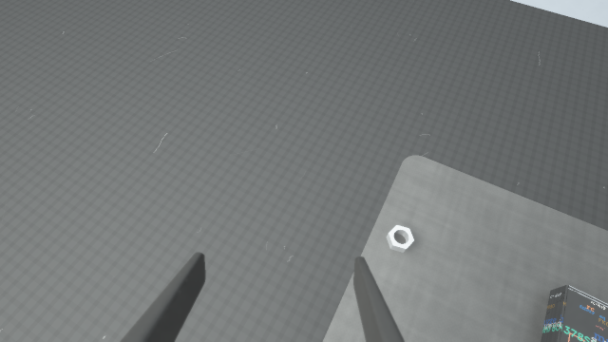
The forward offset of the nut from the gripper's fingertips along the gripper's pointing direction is 10cm.
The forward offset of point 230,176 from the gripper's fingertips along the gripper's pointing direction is 14cm.
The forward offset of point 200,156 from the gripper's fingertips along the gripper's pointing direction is 16cm.
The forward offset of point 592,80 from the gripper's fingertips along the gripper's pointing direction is 23cm.
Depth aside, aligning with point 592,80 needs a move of 29cm right and 8cm up.
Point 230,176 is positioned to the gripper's left.
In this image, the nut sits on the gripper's right.
